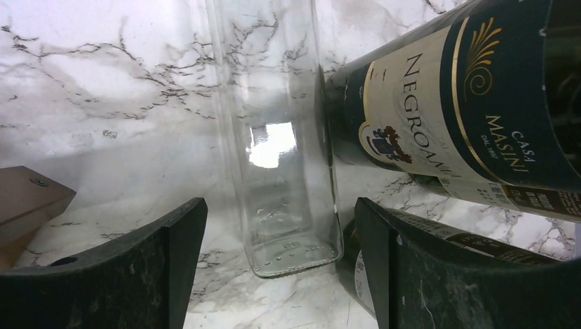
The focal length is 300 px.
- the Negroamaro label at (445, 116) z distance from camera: 0.102 meters.
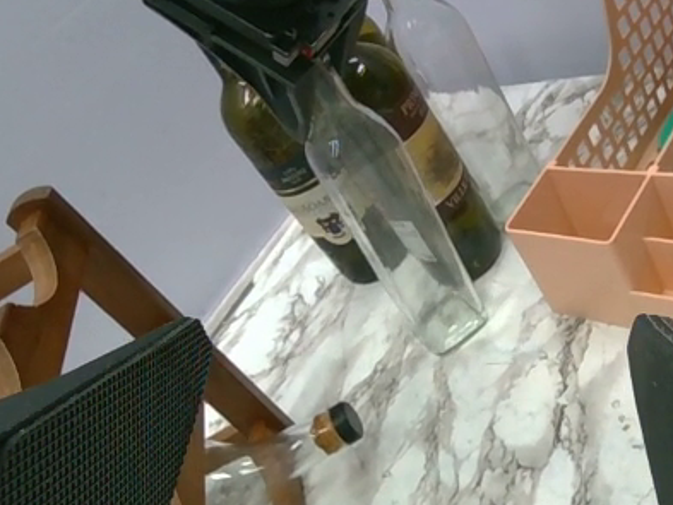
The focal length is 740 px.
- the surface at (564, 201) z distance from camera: 0.520 meters.
